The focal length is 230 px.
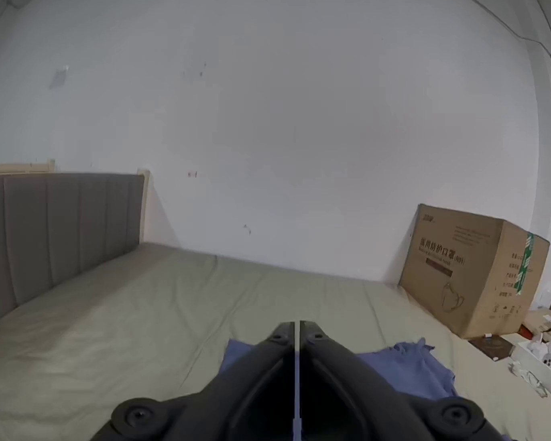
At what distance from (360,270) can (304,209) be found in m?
0.476

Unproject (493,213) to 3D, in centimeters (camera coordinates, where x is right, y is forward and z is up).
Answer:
(157.8, 115.2, 7.1)

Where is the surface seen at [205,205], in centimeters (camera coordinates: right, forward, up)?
(-36.3, 114.6, 8.0)

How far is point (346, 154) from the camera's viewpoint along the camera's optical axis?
1.113 metres

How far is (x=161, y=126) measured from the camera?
1.080m

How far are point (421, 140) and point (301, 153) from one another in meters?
0.723

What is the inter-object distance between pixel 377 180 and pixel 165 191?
1133 mm

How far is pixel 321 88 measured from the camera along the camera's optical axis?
3.478 feet

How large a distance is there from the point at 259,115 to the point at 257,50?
1.308 ft

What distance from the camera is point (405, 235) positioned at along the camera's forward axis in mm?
1178

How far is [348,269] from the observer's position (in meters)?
1.200

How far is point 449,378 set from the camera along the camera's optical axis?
39.0cm

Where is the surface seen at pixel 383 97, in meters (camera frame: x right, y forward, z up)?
(0.587, 1.060, 0.698)

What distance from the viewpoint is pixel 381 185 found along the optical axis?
1136 mm

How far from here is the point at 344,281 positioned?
111.4cm

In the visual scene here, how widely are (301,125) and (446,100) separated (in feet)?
3.244

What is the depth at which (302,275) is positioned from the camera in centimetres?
110.5

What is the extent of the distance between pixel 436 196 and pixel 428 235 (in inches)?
11.91
